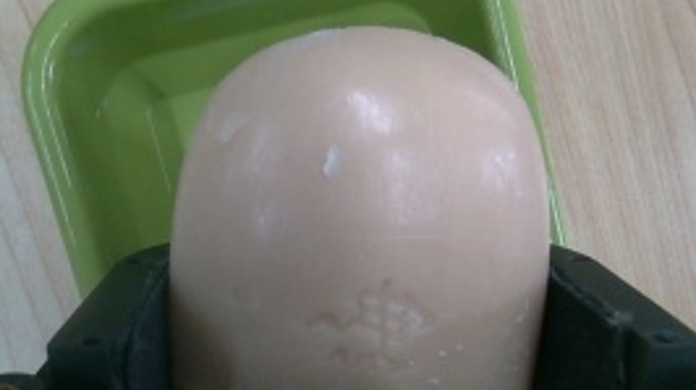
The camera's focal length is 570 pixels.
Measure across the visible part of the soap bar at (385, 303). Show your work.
Physical span ~ 5.5 cm
Edges: (171, 303), (540, 303)
Span in pixels = 540 - 171 = 369 px
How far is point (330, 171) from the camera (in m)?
0.071
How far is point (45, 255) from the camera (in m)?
0.136
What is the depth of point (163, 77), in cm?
13.0
